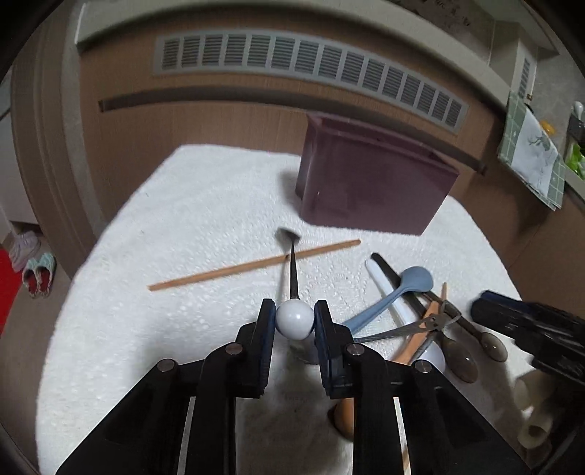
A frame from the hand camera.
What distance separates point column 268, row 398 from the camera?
Approximately 0.115 m.
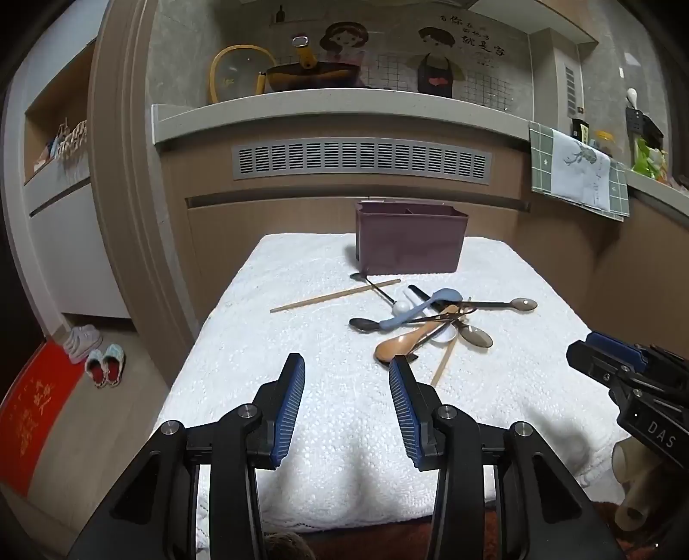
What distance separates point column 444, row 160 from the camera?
Approximately 0.508 m.
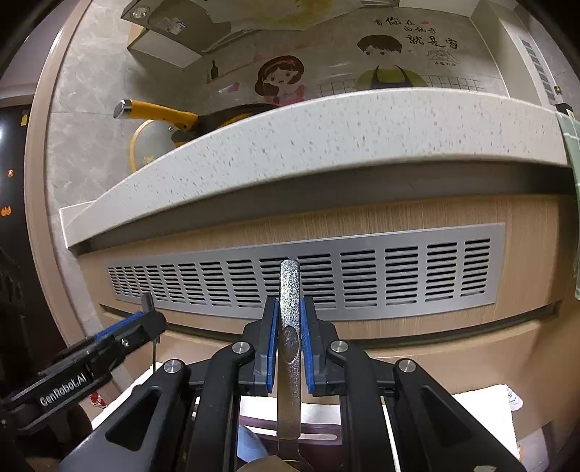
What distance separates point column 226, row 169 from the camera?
Approximately 0.169 m.
